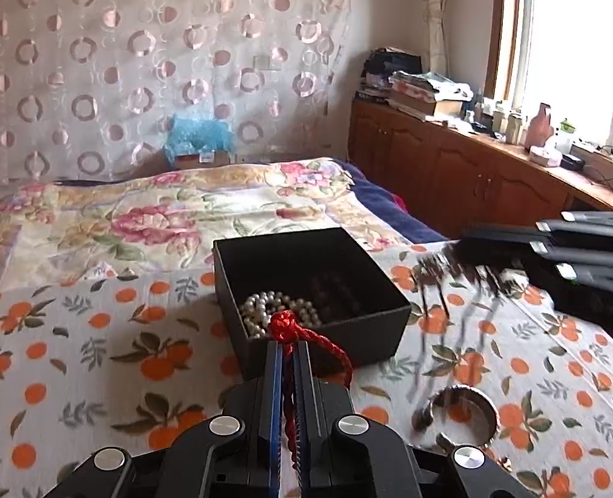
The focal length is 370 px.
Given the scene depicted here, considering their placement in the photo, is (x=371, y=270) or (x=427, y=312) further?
(x=427, y=312)

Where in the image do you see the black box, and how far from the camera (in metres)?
[311, 297], 0.339 metres

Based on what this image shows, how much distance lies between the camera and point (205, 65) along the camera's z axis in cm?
182.0

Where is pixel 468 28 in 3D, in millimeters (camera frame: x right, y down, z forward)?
(963, -1293, 1739)

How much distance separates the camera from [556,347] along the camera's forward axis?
31.6 cm

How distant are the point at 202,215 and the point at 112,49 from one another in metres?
1.229

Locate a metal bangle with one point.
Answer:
[459,408]

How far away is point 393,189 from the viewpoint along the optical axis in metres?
2.051

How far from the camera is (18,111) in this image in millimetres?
1434

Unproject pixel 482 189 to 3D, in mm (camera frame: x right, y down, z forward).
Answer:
(771, -263, 1480)

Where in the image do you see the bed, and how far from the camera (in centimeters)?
(59, 369), 23.8 centimeters

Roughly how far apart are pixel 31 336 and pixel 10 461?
0.129 meters

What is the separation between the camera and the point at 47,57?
1384 millimetres

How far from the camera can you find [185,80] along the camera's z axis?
1.817m

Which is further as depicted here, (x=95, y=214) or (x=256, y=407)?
(x=95, y=214)

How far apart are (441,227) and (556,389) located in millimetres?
1572

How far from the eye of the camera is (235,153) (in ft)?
6.769

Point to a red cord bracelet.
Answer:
[288,333]

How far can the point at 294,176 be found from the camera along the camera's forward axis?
4.747ft

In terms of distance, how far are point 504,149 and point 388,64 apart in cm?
95.7
